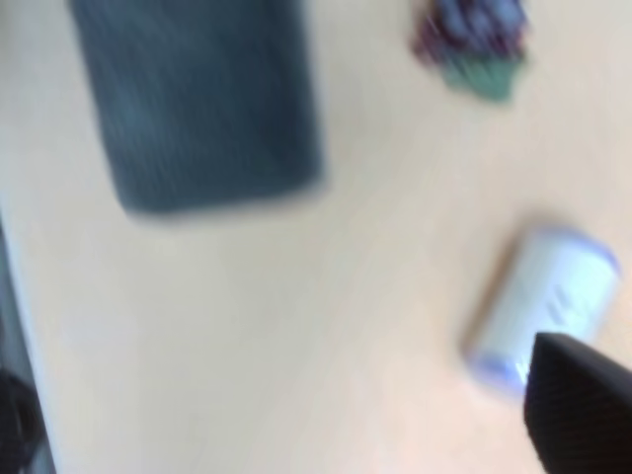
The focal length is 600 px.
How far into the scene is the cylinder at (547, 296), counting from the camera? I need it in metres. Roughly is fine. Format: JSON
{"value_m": 0.40}

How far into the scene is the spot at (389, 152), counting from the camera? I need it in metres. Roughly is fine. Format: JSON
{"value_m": 0.40}

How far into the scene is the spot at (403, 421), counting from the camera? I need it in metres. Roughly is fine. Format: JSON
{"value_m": 0.40}

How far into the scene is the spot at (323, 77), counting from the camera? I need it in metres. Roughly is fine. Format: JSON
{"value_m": 0.38}

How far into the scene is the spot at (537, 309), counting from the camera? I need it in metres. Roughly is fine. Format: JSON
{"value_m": 0.40}

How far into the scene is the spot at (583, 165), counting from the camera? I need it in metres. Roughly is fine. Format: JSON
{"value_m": 0.42}

